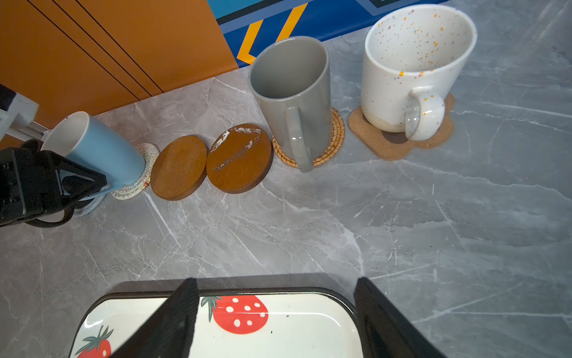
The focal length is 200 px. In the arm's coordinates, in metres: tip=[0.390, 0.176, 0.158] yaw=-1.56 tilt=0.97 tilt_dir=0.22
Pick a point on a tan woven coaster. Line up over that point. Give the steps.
Tan woven coaster: at (334, 139)
Where the gripper would land: (314, 285)
Error right in the picture ≈ 0.040 m
Error up in the picture ≈ 0.167 m
Picture right, in the arm's axes = (cos(yaw), sin(yaw)) = (cos(-1.56), sin(-1.56)) = (0.011, -1.000)
Picture up, in the arm's axes = (-sin(yaw), cos(yaw)) = (1.000, 0.011)
Move = error right × picture right + error up × picture up = 0.040 × (0.011, -1.000) + 0.167 × (1.000, 0.011) = (0.167, -0.038) m
Target = tip + move = (0.390, 0.176) + (0.167, -0.038) = (0.557, 0.138) m
Length of the move = √(0.167² + (-0.038)²) = 0.171 m
Already lined up (within 0.02 m)? 0.171 ≥ 0.02, so no
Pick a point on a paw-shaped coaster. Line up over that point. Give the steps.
Paw-shaped coaster: at (393, 145)
Where the gripper would land: (314, 285)
Error right in the picture ≈ 0.110 m
Error up in the picture ≈ 0.144 m
Picture right, in the arm's axes = (cos(yaw), sin(yaw)) = (cos(-1.56), sin(-1.56)) = (0.011, -1.000)
Picture up, in the arm's axes = (-sin(yaw), cos(yaw)) = (1.000, 0.011)
Move = error right × picture right + error up × picture up = 0.110 × (0.011, -1.000) + 0.144 × (1.000, 0.011) = (0.145, -0.108) m
Target = tip + move = (0.390, 0.176) + (0.145, -0.108) = (0.535, 0.068) m
Length of the move = √(0.145² + (-0.108)²) = 0.181 m
Already lined up (within 0.02 m)? 0.181 ≥ 0.02, so no
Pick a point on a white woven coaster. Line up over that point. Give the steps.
White woven coaster: at (139, 183)
Where the gripper would land: (314, 285)
Error right in the picture ≈ -0.293 m
Error up in the picture ≈ 0.150 m
Picture right, in the arm's axes = (cos(yaw), sin(yaw)) = (cos(-1.56), sin(-1.56)) = (0.011, -1.000)
Picture up, in the arm's axes = (-sin(yaw), cos(yaw)) = (1.000, 0.011)
Move = error right × picture right + error up × picture up = -0.293 × (0.011, -1.000) + 0.150 × (1.000, 0.011) = (0.147, 0.295) m
Target = tip + move = (0.390, 0.176) + (0.147, 0.295) = (0.537, 0.471) m
Length of the move = √(0.147² + 0.295²) = 0.330 m
Already lined up (within 0.02 m)? 0.330 ≥ 0.02, so no
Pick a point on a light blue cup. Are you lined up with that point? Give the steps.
Light blue cup: at (102, 148)
Where the gripper would land: (314, 285)
Error right in the picture ≈ -0.280 m
Error up in the picture ≈ 0.165 m
Picture right, in the arm's axes = (cos(yaw), sin(yaw)) = (cos(-1.56), sin(-1.56)) = (0.011, -1.000)
Picture up, in the arm's axes = (-sin(yaw), cos(yaw)) = (1.000, 0.011)
Move = error right × picture right + error up × picture up = -0.280 × (0.011, -1.000) + 0.165 × (1.000, 0.011) = (0.162, 0.282) m
Target = tip + move = (0.390, 0.176) + (0.162, 0.282) = (0.552, 0.458) m
Length of the move = √(0.162² + 0.282²) = 0.325 m
Lined up (within 0.02 m)? 0.325 ≥ 0.02, so no
